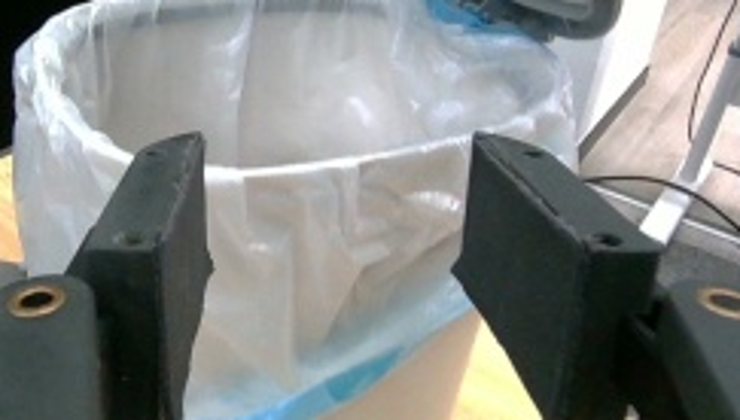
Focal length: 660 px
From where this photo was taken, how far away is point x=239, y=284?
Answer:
21.4 centimetres
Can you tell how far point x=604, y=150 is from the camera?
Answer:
200.8 centimetres
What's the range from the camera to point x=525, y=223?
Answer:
8.8 centimetres
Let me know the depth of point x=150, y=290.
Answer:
7.1 centimetres
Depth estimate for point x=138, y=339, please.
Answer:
7.3 centimetres
